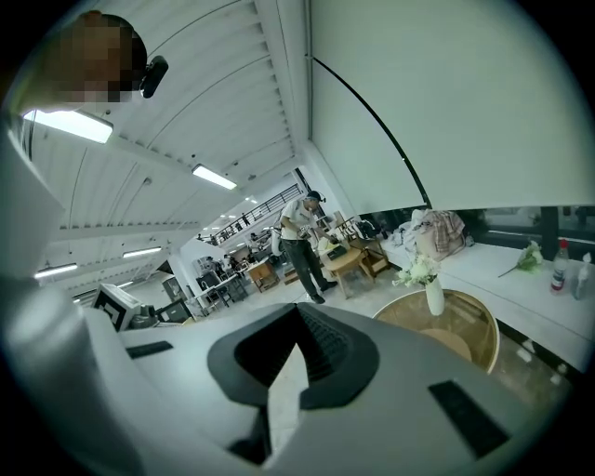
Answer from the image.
Has the spot at pixel (344,115) got more than 0.65 m of space between it and the camera? Format: JSON
Answer: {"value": true}
At what distance from the camera does the spot at pixel (229,224) appear (m)? Format: JSON
Answer: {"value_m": 4.83}
Which is closest to the camera between the spot at pixel (325,273) and the spot at pixel (218,232)? Format: JSON
Answer: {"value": "spot at pixel (325,273)"}
Depth to the spot at pixel (209,233), please. Answer in m. Format: JSON
Answer: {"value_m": 4.76}
Which sits further from the lens, the spot at pixel (387,184) or the spot at pixel (231,301)? Format: JSON
Answer: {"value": "spot at pixel (231,301)"}
